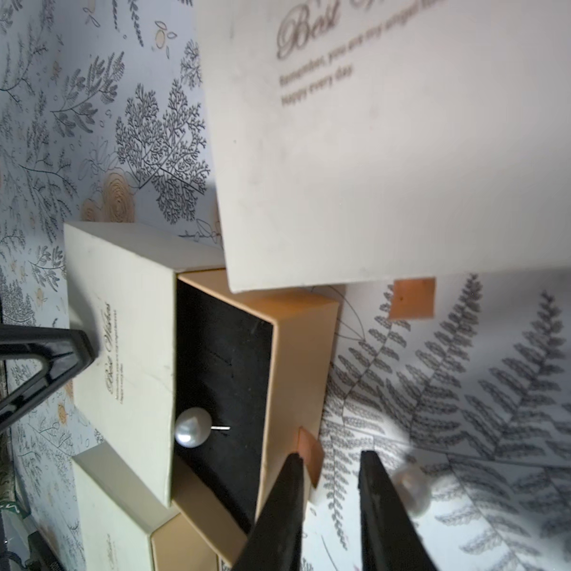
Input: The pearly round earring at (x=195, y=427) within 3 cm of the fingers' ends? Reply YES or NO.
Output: NO
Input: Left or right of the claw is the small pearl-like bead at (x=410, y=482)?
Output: right
